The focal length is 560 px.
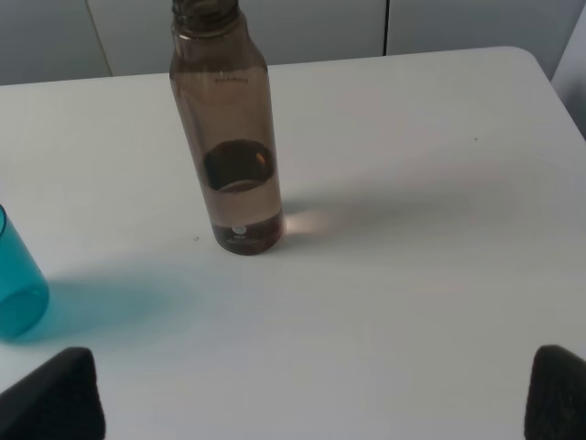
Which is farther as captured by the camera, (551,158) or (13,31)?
(13,31)

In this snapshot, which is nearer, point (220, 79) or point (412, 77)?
point (220, 79)

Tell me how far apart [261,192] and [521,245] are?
0.190 metres

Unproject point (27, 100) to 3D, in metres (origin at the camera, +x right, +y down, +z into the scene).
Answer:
(-0.264, -0.119, 0.555)

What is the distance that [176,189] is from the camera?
464mm

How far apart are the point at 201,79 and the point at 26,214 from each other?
23.8cm

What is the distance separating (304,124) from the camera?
51.2cm

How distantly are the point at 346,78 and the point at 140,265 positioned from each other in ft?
0.932

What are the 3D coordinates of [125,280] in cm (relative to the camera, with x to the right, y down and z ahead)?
(-12.1, 4.2, 39.9)

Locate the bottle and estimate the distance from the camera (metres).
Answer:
(230, 137), 0.323 metres

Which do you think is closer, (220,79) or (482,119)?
(220,79)

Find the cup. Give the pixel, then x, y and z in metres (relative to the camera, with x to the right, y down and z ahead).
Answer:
[16,280], at (-0.172, 0.037, 0.349)

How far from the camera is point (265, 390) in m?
0.336

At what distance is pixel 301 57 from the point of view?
708 millimetres

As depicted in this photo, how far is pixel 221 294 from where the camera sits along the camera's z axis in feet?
1.262

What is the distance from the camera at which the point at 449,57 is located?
1.881 ft

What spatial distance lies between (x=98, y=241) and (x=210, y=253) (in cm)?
8.9

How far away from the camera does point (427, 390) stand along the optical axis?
328 millimetres

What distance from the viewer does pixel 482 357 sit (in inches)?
13.45
